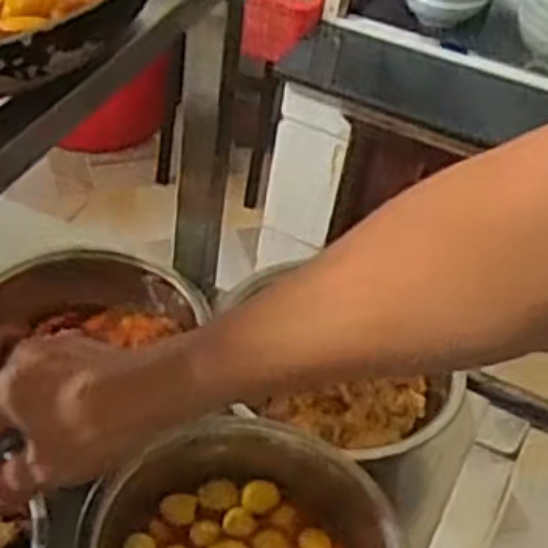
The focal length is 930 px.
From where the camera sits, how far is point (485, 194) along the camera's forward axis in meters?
0.394

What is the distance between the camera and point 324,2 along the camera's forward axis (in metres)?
1.533

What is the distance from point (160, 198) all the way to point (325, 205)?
1.789 feet

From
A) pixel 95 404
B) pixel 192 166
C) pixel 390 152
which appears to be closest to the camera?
pixel 95 404

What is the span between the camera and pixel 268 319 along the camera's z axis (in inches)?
17.26

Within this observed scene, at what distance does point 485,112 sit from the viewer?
1.523m

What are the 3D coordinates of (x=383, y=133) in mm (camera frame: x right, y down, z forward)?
(166, -217, 1465)

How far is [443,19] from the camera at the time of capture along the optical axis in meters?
1.535

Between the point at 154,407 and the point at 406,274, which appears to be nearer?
the point at 406,274

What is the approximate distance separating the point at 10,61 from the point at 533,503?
134.1cm

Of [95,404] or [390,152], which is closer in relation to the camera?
[95,404]

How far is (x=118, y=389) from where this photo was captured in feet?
1.505

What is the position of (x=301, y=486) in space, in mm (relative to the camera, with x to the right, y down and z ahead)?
(17, 143, 633)

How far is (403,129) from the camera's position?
4.677 ft

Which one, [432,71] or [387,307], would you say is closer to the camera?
[387,307]

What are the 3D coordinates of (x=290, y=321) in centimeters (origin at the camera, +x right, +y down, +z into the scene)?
(0.7, 2.2, 43.5)

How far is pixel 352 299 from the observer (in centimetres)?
42.5

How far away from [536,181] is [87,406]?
0.768 feet

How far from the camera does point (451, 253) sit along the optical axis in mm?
403

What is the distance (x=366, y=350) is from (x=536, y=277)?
0.081 m

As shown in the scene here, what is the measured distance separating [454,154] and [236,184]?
638mm

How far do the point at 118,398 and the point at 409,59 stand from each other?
1186 mm

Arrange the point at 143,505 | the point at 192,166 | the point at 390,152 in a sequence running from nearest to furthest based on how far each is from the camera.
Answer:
the point at 143,505 < the point at 192,166 < the point at 390,152
